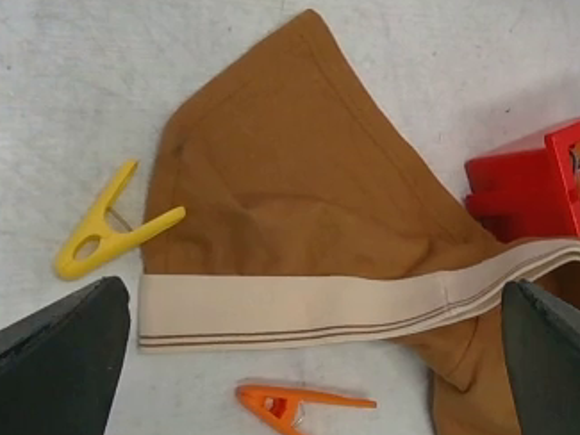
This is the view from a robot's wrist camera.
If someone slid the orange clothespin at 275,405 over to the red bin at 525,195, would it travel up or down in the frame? up
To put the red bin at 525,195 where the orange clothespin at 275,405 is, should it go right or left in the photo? left
